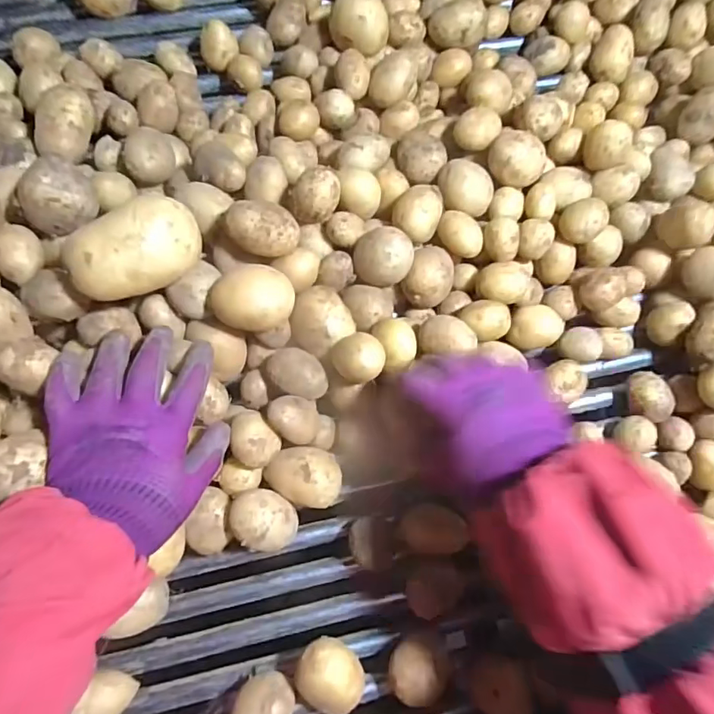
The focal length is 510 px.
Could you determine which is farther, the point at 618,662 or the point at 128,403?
the point at 128,403

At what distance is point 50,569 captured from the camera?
273 millimetres

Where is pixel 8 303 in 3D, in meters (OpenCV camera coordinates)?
(-0.258, -0.040, 0.377)

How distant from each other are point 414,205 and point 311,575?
0.328m

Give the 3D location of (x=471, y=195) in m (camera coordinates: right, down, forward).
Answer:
(0.105, -0.149, 0.471)

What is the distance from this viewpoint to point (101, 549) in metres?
0.295

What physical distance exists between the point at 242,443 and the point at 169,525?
0.080 meters

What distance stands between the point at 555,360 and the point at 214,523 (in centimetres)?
33.5

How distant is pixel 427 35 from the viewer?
1.827ft

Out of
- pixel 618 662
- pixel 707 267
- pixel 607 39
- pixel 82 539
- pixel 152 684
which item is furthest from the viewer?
pixel 607 39

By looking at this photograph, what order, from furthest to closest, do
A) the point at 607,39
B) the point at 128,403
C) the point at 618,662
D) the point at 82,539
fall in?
the point at 607,39
the point at 128,403
the point at 82,539
the point at 618,662

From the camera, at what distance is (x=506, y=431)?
32.0 centimetres

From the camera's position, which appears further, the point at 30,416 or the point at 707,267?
the point at 707,267

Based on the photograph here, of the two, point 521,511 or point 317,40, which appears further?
point 317,40

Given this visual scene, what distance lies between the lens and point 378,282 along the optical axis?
45.0 cm

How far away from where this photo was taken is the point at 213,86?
0.563m

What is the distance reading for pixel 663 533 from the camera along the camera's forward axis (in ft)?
0.846

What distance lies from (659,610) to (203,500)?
308 millimetres

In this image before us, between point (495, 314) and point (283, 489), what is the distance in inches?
9.11

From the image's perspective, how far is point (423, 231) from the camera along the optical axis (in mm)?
453

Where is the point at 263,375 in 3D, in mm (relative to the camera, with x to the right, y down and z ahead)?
(-81, 16, 442)

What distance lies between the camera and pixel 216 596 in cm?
42.2

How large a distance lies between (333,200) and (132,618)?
0.366 m
